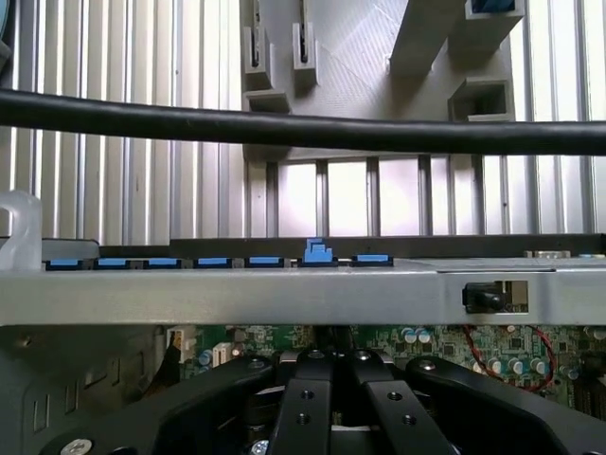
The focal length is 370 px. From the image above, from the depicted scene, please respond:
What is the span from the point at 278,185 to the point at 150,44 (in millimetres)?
161

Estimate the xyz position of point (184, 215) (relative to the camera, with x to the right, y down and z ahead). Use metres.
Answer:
(-0.094, -0.013, 0.295)

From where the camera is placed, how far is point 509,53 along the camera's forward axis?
0.920 feet

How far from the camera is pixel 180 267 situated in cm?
14.0

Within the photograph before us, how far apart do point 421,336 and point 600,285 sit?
0.498ft

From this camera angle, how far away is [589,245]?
255 millimetres

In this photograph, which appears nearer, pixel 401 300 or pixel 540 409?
pixel 540 409

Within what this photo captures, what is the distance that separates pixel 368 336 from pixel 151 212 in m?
0.193

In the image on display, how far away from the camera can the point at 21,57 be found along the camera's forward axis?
31.3 cm

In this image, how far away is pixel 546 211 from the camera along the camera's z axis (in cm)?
27.9

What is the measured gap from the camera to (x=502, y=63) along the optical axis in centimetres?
28.0

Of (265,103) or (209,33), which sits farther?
(209,33)

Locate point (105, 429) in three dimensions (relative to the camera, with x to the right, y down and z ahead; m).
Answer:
(-0.041, 0.041, 0.077)

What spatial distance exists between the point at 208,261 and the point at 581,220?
28.0cm

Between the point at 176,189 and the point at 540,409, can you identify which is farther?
the point at 176,189

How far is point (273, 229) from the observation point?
0.290m

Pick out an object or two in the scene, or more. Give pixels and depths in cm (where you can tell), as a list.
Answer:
- black cable (303,127)
- motherboard (445,346): 25.8 cm
- grey holder (359,57): 28.6 cm

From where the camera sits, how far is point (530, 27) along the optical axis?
28.7 centimetres
